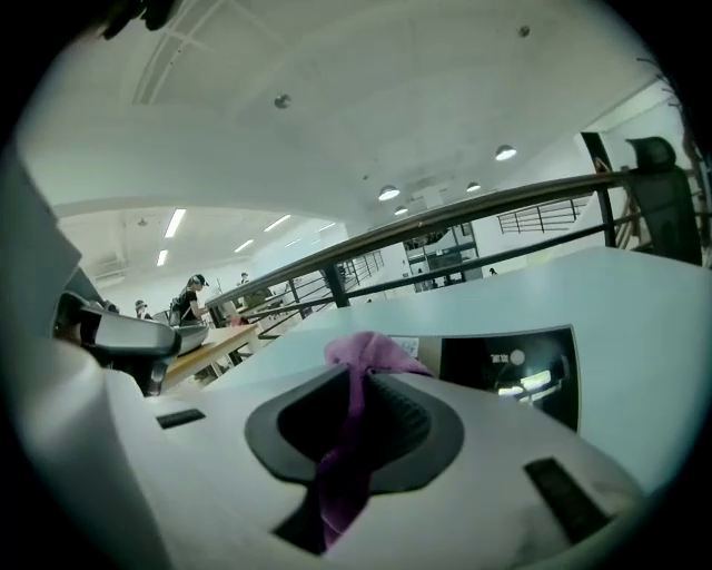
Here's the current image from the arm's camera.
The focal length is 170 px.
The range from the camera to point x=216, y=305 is 132 centimeters.
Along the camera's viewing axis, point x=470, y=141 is 318 centimeters out.
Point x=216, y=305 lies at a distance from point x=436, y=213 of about 186 centimeters.
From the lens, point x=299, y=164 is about 288 centimeters away.
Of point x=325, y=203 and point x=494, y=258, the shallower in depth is point x=494, y=258.
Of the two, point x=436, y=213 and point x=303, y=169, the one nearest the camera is point x=436, y=213.
